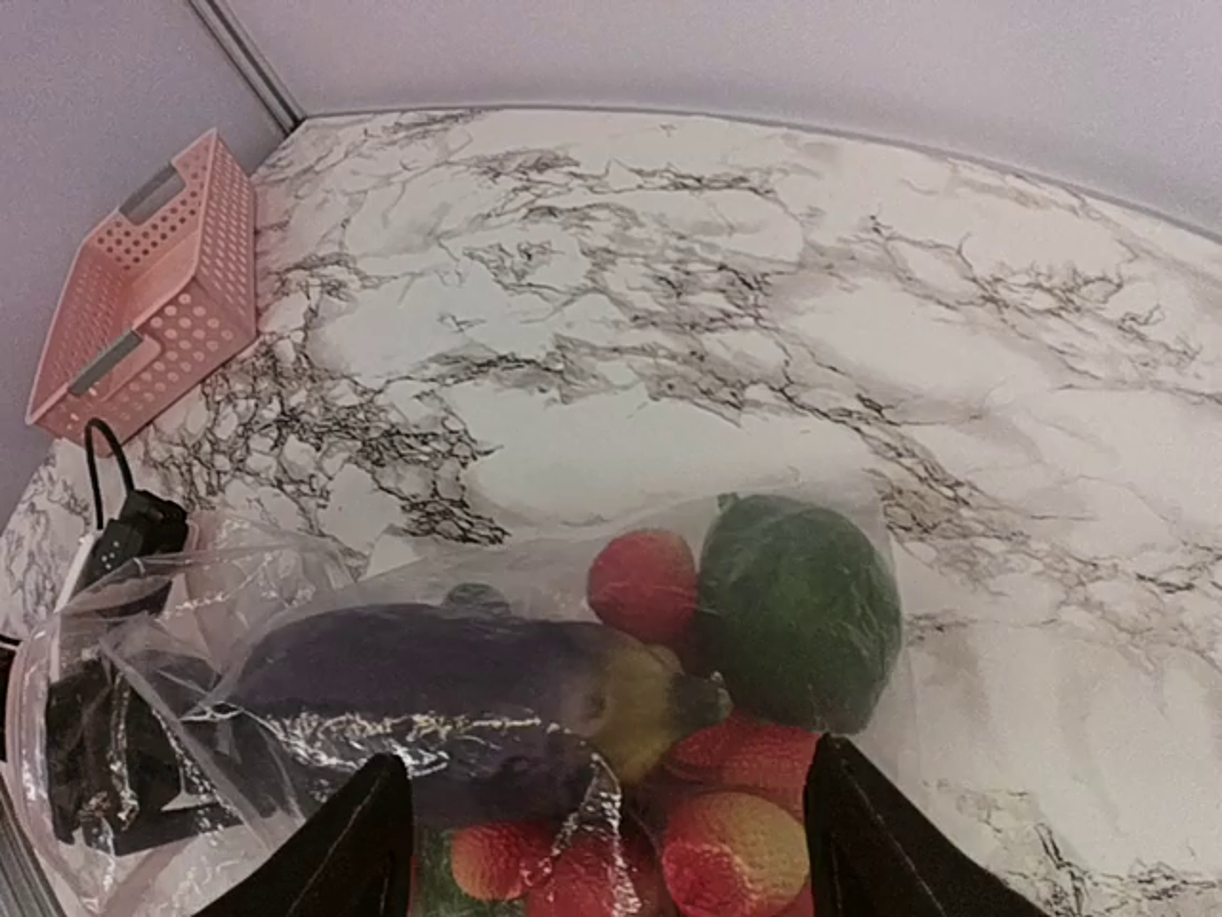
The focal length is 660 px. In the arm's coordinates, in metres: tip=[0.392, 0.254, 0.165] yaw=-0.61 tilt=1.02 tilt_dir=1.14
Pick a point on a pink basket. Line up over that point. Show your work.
Pink basket: at (155, 310)
Where the gripper would land: (681, 794)
Error right in the image ~ -0.334 m
Error up in the image ~ 0.279 m
Image right, in the arm's axes = (cos(yaw), sin(yaw)) = (cos(-0.61), sin(-0.61)) = (0.820, -0.573)
Image up, in the arm's axes = (-sin(yaw), cos(yaw)) = (0.573, 0.820)
Move = error right * image right + error up * image up = -0.334 * (0.820, -0.573) + 0.279 * (0.573, 0.820) = (-0.114, 0.420) m
Target = tip + move = (0.392, 0.254) + (-0.114, 0.420) = (0.278, 0.674) m
Distance to move = sqrt((-0.114)**2 + 0.420**2) = 0.435 m
Lined up already (within 0.02 m)? 0.435 >= 0.02, so no
